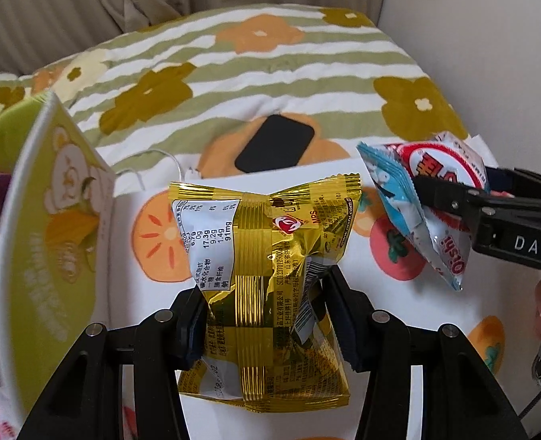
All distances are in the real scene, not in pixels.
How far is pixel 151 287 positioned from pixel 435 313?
26.6 cm

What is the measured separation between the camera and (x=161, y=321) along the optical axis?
0.074 metres

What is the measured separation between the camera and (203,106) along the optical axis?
530 millimetres

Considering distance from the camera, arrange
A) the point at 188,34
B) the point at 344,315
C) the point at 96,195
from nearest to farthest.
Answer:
the point at 344,315 → the point at 96,195 → the point at 188,34

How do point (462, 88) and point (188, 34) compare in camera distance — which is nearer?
point (462, 88)

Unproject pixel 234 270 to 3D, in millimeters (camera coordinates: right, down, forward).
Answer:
(-13, 18, 86)

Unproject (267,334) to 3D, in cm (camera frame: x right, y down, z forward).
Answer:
(-0.1, 4.2, 8.3)

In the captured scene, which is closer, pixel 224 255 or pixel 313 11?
pixel 224 255

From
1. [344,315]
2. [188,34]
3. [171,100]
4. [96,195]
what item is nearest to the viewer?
[344,315]

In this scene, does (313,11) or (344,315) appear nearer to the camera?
(344,315)

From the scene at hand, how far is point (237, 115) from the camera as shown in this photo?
0.520 meters

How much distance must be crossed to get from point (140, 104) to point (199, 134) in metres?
0.232

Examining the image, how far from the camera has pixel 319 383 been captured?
3.39 inches

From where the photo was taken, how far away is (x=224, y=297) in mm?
85

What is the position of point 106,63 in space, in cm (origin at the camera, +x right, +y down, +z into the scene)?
(-60.7, -56.3, 62.2)

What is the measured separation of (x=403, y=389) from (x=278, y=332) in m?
0.049

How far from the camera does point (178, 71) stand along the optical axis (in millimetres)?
586

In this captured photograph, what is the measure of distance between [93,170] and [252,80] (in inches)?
20.16

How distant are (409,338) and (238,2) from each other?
1209 mm

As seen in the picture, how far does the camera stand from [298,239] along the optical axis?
8.6cm

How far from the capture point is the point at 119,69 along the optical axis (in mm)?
624

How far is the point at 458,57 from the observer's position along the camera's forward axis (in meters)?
0.510

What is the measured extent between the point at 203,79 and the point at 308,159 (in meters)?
0.370
